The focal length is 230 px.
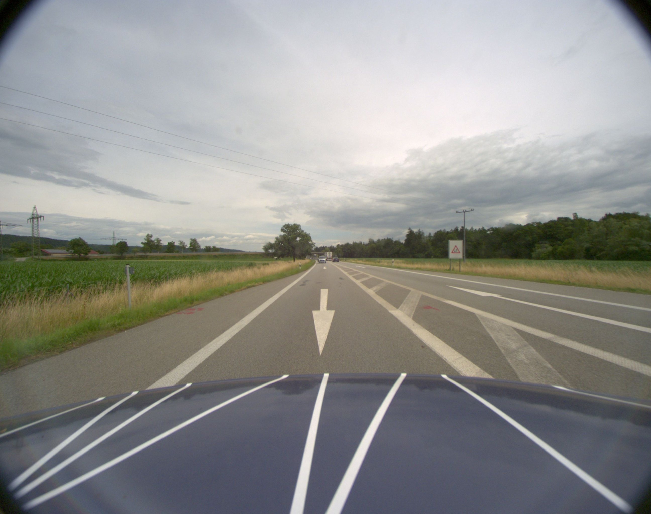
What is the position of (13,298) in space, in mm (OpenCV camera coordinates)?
(-12796, 1587, 9328)

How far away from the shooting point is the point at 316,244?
68.8 meters

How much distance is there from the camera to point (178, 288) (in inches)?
437

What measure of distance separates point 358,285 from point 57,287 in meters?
14.6

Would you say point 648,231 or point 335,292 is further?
point 648,231

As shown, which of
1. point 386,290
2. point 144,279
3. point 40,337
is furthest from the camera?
point 144,279

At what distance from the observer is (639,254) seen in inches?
2878

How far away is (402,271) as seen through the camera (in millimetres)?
20018

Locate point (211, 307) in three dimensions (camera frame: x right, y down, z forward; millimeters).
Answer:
(-4049, 1668, 8048)

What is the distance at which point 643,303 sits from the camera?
253 inches

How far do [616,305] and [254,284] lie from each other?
14.2 meters

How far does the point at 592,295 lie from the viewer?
7578 mm

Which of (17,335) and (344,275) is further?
(344,275)

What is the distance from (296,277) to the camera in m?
19.1

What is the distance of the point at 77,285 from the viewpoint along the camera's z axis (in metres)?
11.6

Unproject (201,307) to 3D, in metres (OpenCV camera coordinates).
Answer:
(-4.34, 1.68, 7.94)

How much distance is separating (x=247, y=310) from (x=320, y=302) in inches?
98.0

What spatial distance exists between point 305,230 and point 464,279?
5694 centimetres

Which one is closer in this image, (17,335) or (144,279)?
(17,335)

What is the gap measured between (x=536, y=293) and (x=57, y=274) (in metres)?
30.8

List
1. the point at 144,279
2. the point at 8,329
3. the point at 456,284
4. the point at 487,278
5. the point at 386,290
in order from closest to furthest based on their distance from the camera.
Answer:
the point at 8,329 → the point at 386,290 → the point at 456,284 → the point at 487,278 → the point at 144,279

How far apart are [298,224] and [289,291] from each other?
5754cm

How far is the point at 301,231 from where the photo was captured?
64974 mm
